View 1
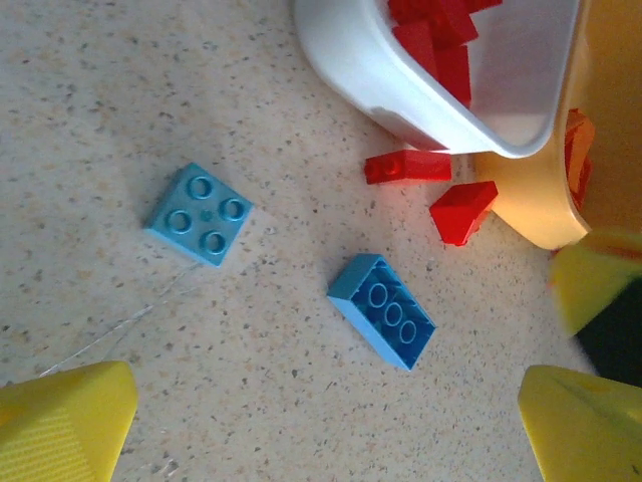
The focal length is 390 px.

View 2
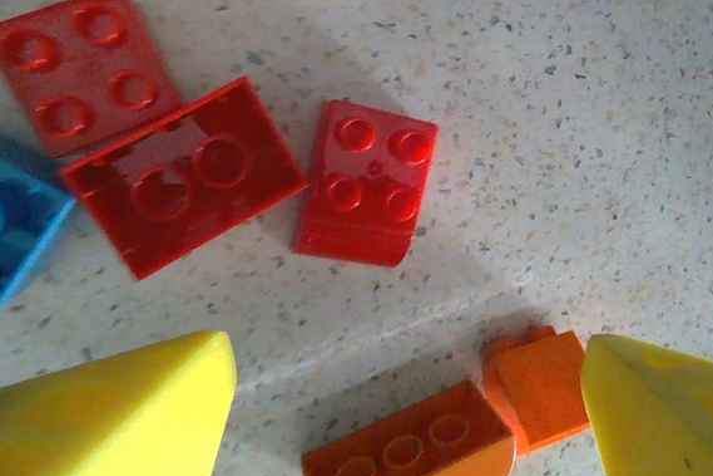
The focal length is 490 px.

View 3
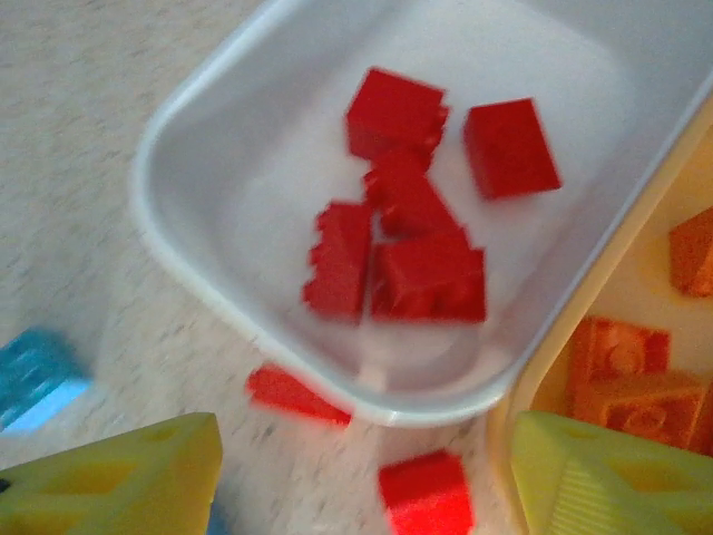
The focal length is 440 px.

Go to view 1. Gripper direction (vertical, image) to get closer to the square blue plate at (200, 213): up.
